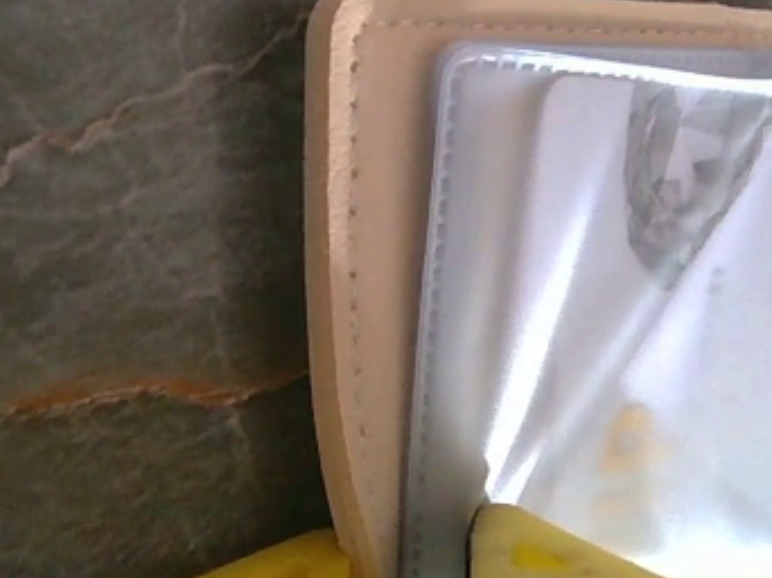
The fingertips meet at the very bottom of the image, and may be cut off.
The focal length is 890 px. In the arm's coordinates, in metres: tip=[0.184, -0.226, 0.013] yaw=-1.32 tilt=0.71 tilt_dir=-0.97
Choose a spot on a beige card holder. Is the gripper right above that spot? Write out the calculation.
Beige card holder: at (378, 39)
Where the gripper would land: (420, 563)
Error right in the image ~ -0.003 m
Error up in the image ~ 0.053 m
Image right, in the arm's axes = (cos(yaw), sin(yaw)) = (cos(-1.32), sin(-1.32)) = (0.248, -0.969)
Image up, in the arm's axes = (-sin(yaw), cos(yaw)) = (0.969, 0.248)
Move = error right * image right + error up * image up = -0.003 * (0.248, -0.969) + 0.053 * (0.969, 0.248) = (0.051, 0.016) m
Target = tip + move = (0.184, -0.226) + (0.051, 0.016) = (0.235, -0.210) m
Length of the move = sqrt(0.051**2 + 0.016**2) = 0.053 m
Lined up (within 0.02 m)? 0.053 >= 0.02, so no
